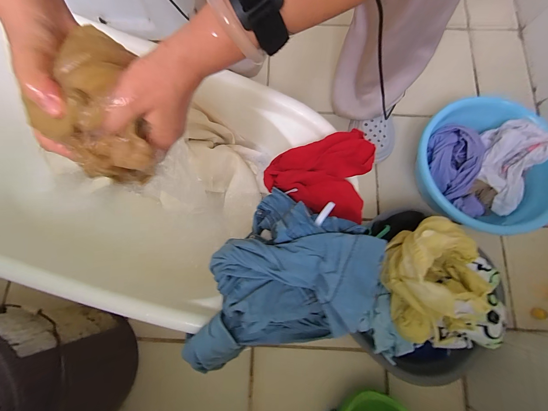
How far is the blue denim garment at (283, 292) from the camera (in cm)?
34.8
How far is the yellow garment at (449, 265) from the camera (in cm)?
42.3
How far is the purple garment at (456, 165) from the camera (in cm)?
59.8
